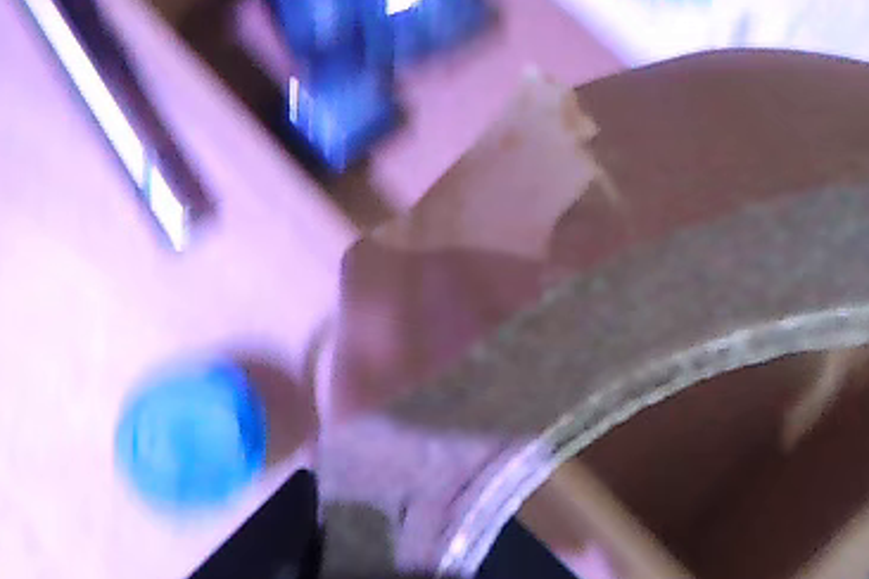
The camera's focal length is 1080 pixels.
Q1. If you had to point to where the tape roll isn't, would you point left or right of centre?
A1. left

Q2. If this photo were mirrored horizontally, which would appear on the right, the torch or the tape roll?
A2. the torch

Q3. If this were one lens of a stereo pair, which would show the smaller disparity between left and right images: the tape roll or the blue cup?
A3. the blue cup

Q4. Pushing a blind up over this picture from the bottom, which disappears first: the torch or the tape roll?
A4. the tape roll

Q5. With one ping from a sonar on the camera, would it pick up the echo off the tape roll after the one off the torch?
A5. no

